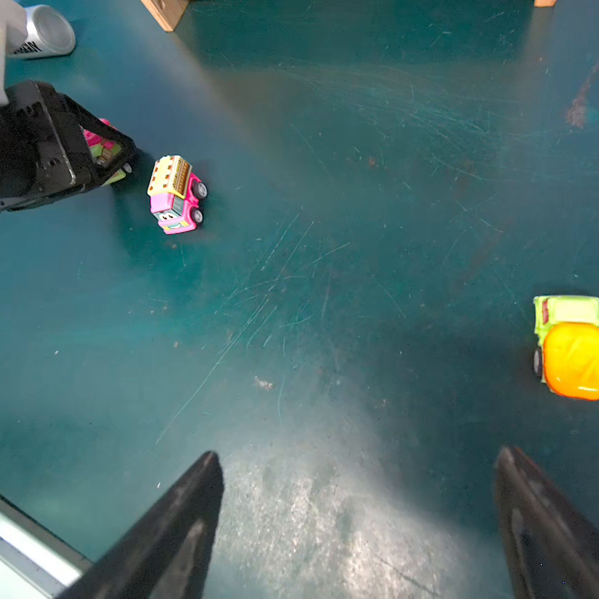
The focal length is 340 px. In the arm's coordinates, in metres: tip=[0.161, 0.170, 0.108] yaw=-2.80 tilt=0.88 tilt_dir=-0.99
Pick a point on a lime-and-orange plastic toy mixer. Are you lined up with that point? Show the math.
Lime-and-orange plastic toy mixer: at (573, 347)
Spot straight below the gripper: (398, 443)
Offset right in the picture: about 0.084 m
Offset up in the picture: about 0.038 m
Picture right, in the arm's axes = (cos(yaw), sin(yaw)) = (cos(-2.80), sin(-2.80)) = (-0.942, -0.335)
Picture up, in the arm's axes = (-sin(yaw), cos(yaw)) = (0.335, -0.942)
Move = offset right * picture right + offset up * picture up = 0.084 * (-0.942, -0.335) + 0.038 * (0.335, -0.942) = (-0.066, -0.064) m
Target = tip + move = (0.161, 0.170) + (-0.066, -0.064) = (0.095, 0.106) m
Length of the move = sqrt((-0.066)^2 + (-0.064)^2) = 0.092 m
Lined up (within 0.02 m)? 0.092 >= 0.02, so no
